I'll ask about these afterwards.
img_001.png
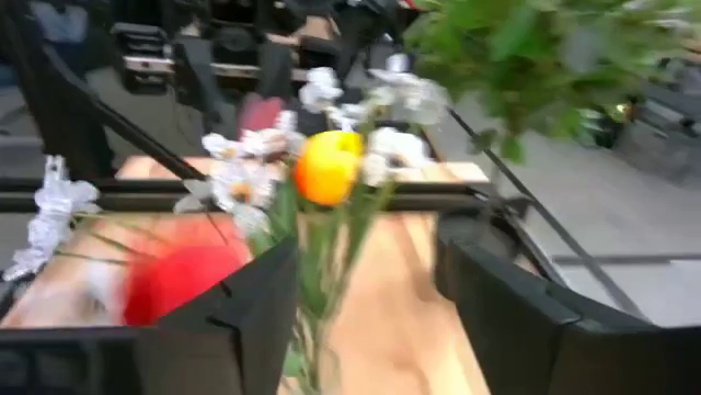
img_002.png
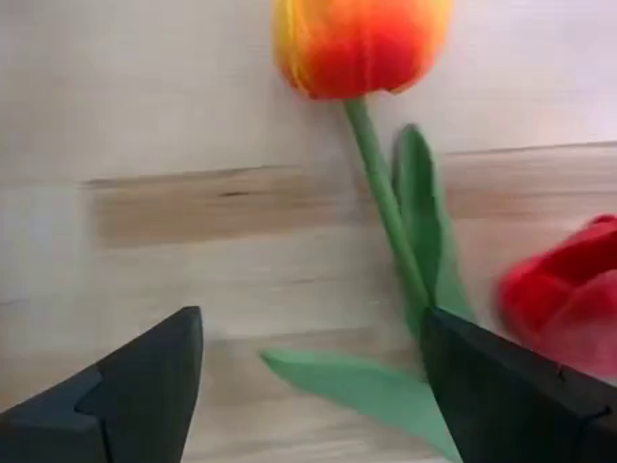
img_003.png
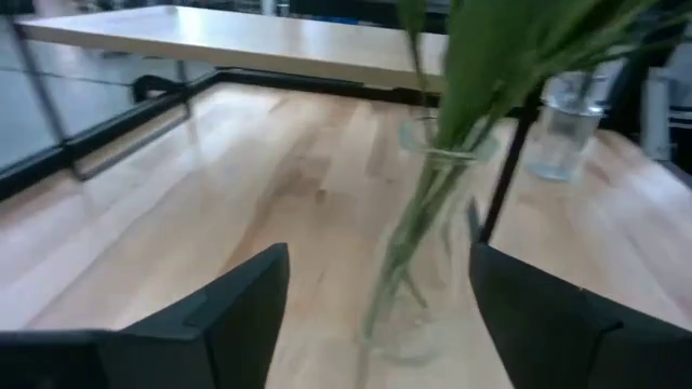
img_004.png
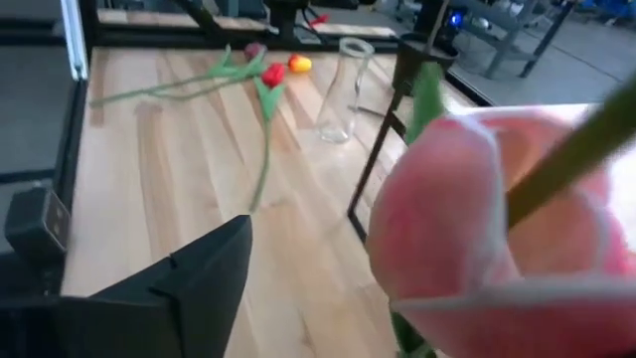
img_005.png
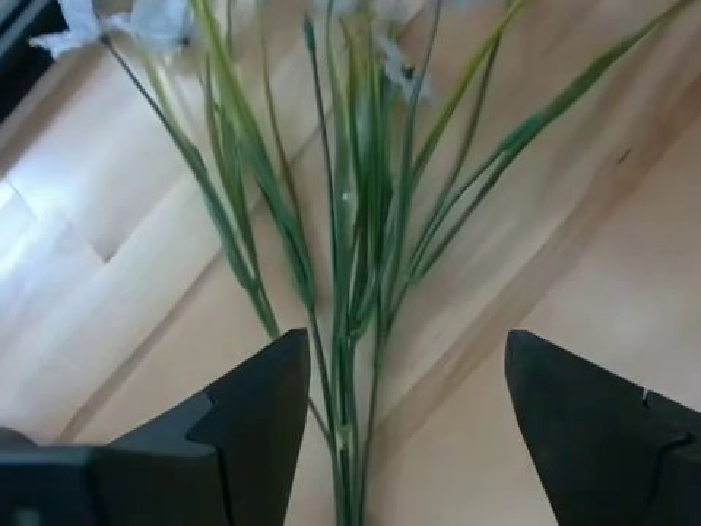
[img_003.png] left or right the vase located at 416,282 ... right
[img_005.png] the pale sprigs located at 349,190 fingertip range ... 9.1cm
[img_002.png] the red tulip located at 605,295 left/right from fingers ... right: 5.2cm
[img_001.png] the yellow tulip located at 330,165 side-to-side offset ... left: 2.0cm
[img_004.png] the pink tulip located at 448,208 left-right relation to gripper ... right
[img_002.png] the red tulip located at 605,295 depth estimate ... 8.2cm
